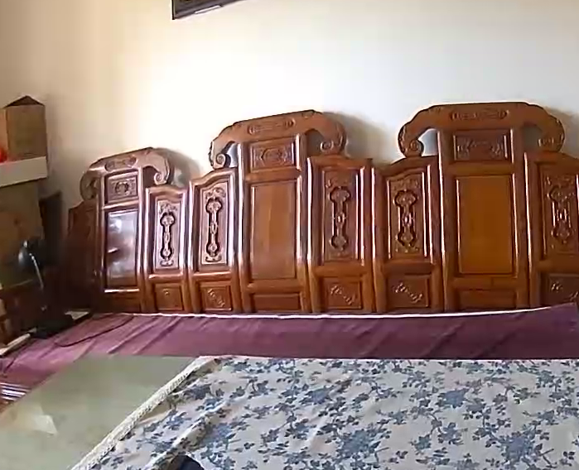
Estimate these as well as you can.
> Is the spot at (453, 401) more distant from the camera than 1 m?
nope
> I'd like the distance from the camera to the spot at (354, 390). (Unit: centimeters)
85.0
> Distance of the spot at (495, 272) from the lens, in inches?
57.7
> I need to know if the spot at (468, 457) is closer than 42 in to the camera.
yep
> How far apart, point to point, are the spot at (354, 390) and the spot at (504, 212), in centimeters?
89.1
